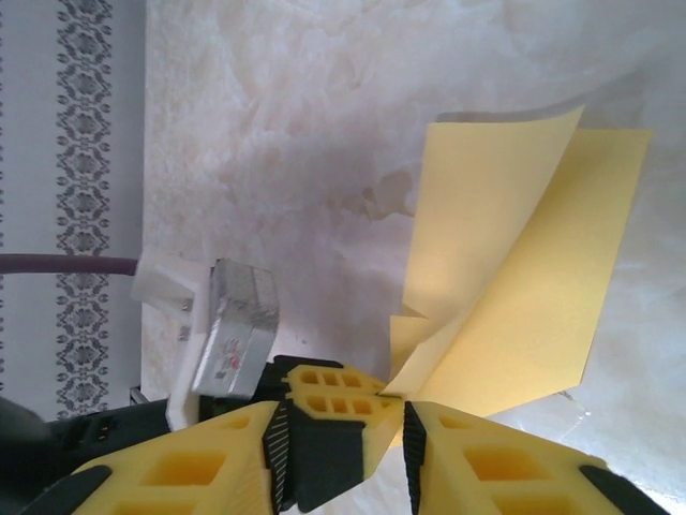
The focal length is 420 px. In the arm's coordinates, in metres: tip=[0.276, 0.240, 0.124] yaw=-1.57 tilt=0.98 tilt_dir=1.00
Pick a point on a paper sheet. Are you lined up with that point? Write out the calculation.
Paper sheet: pixel (520, 349)
Spot straight below the gripper: (573, 353)
Error right in the image ≈ -0.022 m
Error up in the image ≈ -0.001 m
Image right, in the arm's axes = (cos(yaw), sin(yaw)) = (cos(-1.57), sin(-1.57)) = (0.001, -1.000)
Image up, in the arm's axes = (-sin(yaw), cos(yaw)) = (1.000, 0.001)
Move = error right * image right + error up * image up = -0.022 * (0.001, -1.000) + (-0.001) * (1.000, 0.001) = (-0.001, 0.022) m
New position = tip + move = (0.276, 0.240) + (-0.001, 0.022) = (0.275, 0.262) m
Length of the move = sqrt((-0.001)^2 + 0.022^2) = 0.022 m
Lined up (within 0.02 m)? 0.022 >= 0.02, so no
